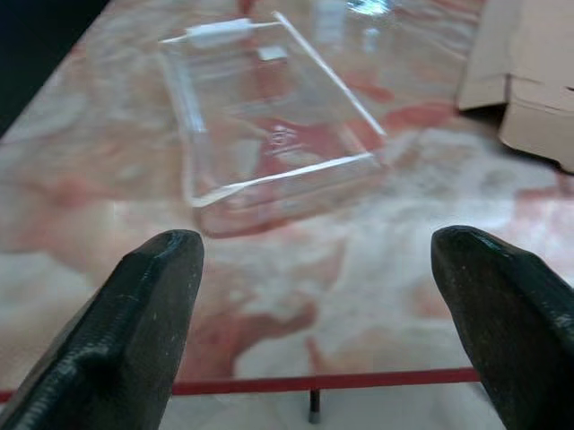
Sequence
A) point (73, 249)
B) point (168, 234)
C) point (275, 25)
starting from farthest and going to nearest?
point (275, 25) > point (73, 249) > point (168, 234)

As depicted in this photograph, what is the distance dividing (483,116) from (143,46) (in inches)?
10.24

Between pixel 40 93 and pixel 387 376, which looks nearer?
pixel 387 376

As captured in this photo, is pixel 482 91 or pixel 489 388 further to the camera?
pixel 482 91

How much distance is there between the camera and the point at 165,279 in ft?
0.237

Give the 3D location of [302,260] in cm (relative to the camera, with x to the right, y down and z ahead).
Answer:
(0.5, 2.0, 15.6)

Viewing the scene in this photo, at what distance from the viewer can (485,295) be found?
0.248ft

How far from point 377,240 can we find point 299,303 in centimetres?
4.7

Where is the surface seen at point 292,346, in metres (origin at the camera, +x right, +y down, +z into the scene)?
(0.001, 0.049, 0.133)

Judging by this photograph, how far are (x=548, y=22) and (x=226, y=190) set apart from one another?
297 mm

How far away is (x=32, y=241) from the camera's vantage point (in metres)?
0.164

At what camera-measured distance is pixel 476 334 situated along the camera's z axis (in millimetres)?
79

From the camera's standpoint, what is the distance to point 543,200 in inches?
7.06

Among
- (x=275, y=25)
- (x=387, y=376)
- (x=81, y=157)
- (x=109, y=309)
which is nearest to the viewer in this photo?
(x=109, y=309)

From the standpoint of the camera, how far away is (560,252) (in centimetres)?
16.0

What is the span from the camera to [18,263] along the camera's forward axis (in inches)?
6.13

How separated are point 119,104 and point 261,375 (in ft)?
0.649

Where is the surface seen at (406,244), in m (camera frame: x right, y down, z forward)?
(0.052, 0.014, 0.162)

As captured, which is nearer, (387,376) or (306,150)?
(387,376)

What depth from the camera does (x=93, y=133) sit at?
0.216m

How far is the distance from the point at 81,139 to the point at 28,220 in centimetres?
6.3

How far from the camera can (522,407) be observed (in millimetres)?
65

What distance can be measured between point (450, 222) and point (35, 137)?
237mm
